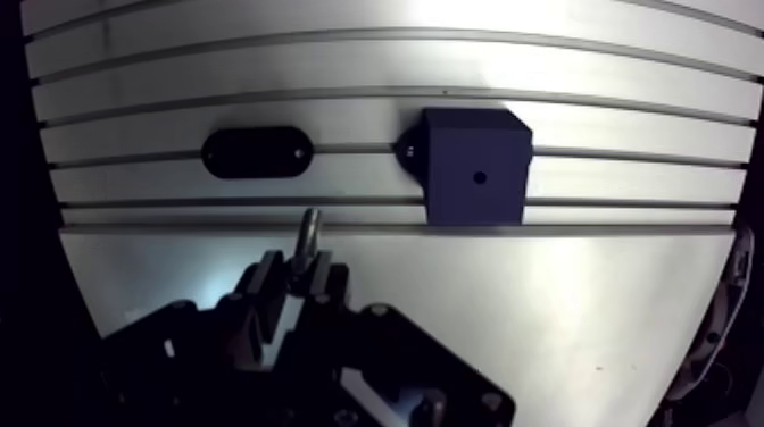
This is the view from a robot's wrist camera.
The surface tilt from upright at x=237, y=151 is 62°.
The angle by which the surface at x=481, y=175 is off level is 1°.
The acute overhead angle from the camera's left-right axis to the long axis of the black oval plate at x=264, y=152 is 2°.
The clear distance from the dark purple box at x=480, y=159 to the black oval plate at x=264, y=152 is 0.098 metres.
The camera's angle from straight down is 24°.
